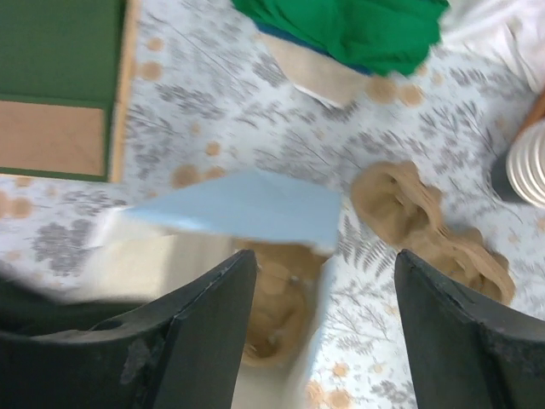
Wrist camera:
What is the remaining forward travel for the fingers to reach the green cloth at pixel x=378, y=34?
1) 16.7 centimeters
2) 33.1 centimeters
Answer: 2
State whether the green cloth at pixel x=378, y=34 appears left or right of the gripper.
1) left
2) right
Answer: 2
